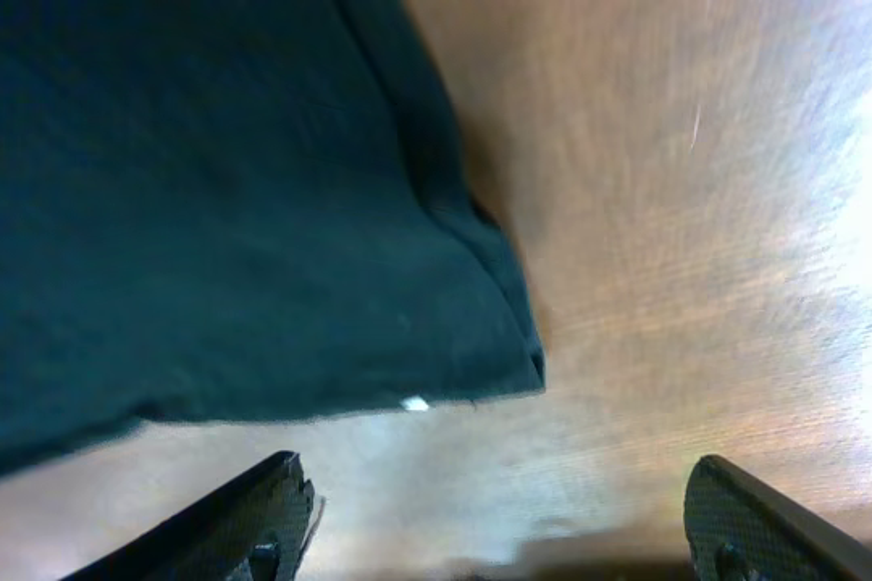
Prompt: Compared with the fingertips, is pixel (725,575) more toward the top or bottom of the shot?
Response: bottom

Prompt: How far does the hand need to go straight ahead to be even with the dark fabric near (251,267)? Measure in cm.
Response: 7.3 cm

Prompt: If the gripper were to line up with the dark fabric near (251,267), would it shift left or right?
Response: left

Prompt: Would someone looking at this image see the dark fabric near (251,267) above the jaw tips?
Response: yes

